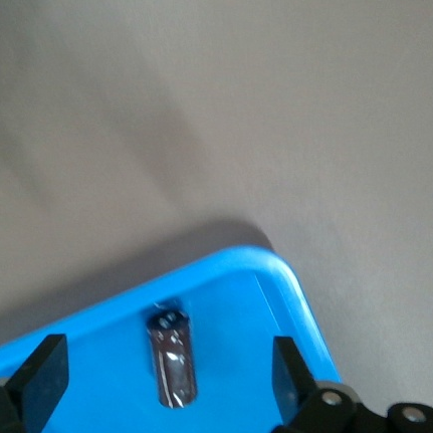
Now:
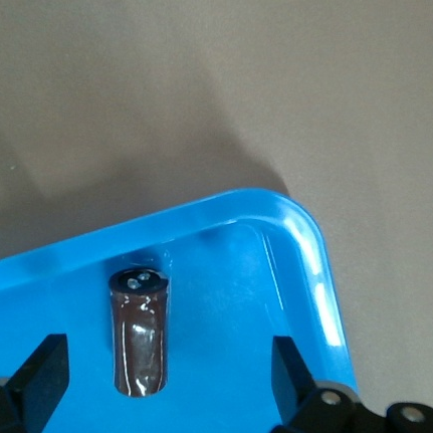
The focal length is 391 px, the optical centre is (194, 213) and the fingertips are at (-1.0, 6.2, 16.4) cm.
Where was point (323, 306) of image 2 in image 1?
[305, 324]
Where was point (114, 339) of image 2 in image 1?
[154, 365]
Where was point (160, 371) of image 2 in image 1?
[191, 386]
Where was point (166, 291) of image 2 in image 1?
[188, 325]
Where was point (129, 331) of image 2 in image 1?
[165, 358]
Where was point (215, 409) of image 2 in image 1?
[239, 413]
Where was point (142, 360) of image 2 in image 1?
[177, 379]
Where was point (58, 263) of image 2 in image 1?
[107, 315]
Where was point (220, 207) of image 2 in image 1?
[219, 264]
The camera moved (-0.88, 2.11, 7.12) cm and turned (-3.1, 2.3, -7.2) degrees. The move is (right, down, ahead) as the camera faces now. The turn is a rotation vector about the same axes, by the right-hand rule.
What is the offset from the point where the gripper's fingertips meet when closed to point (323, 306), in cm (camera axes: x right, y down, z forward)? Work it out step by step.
Same point in image 1: (305, 324)
Lens distortion: small
Without the rotation = (305, 324) rotated by (3.1, -2.3, 7.2) degrees = (274, 312)
Shift in x = 274 − 323 = -49 px
Pixels from centre = 274 − 194 = 80 px
Depth = (focal length × move right − pixels from centre × move ahead) / shift = (391 × (-0.88) − 80 × 7.12) / (-49) = (-344.08 − 569.6) / (-49) = -913.68 / (-49) = 18.6 cm
Right of the camera = (x − centre x) × depth / focal length = (323 − 194) × 18.6 / 391 = 6.1 cm
Down from the camera = (y − centre y) × depth / focal length = (306 − 213) × 18.6 / 391 = 4.4 cm
Offset = (right, down, depth) − fingertips = (6.1, 4.4, 18.6) − (-1.0, 6.2, 16.4) = (7.1, -1.8, 2.2) cm
Would the fingertips close on that exact spot? no
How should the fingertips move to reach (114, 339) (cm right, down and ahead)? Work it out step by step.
Same point in image 1: (154, 365)
Lens distortion: small
Without the rotation = (154, 365) rotated by (3.1, -2.3, 7.2) degrees = (122, 335)
Shift in x = 122 − 114 = 8 px, too small to triangulate
Depth ≈ 19.5 cm
Right of the camera = (x − centre x) × depth / focal length = (114 − 194) × 19.5 / 391 = -4.0 cm
Down from the camera = (y − centre y) × depth / focal length = (339 − 213) × 19.5 / 391 = 6.3 cm
Offset = (right, down, depth) − fingertips = (-4.0, 6.3, 19.5) − (-1.0, 6.2, 16.4) = (-3.0, 0.1, 3.1) cm
Would the fingertips close on that exact spot? no
